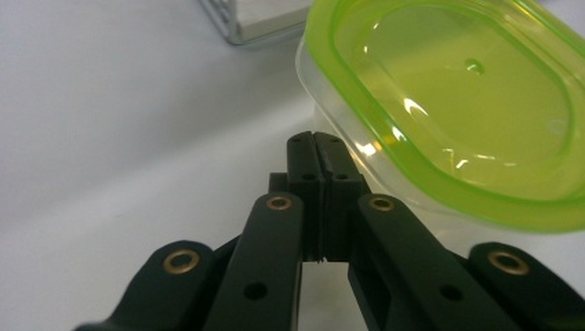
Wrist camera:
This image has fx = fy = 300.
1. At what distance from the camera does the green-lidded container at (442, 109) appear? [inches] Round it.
About 6 in.
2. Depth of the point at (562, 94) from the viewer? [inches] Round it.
About 7 in.
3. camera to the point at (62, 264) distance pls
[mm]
About 110 mm.
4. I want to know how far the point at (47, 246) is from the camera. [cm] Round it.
About 11 cm.
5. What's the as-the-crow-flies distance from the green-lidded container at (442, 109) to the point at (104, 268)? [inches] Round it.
About 7 in.
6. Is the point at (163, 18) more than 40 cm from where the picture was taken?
No.
